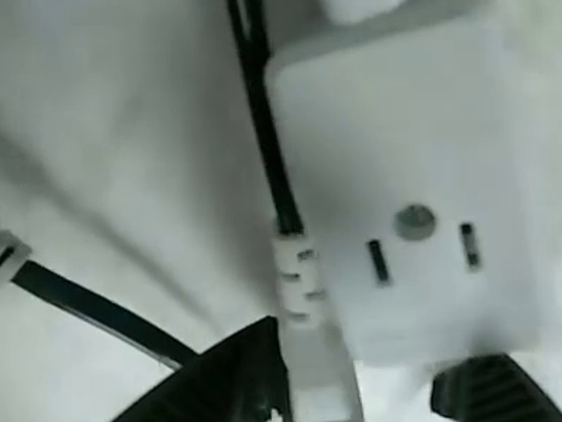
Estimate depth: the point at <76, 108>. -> Estimated at 104 millimeters.
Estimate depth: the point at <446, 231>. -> Estimated at 78 millimeters.
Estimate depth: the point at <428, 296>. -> Estimated at 84 millimeters.
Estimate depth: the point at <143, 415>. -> Estimated at 102 millimeters.
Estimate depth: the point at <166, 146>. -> Estimated at 104 millimeters.
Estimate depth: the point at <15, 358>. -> Estimated at 142 millimeters.
